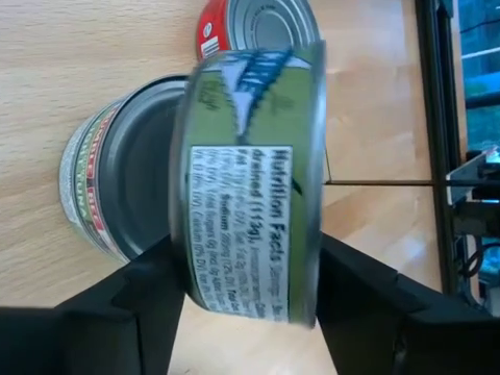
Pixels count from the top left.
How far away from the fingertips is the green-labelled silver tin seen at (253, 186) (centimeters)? 4 centimeters.
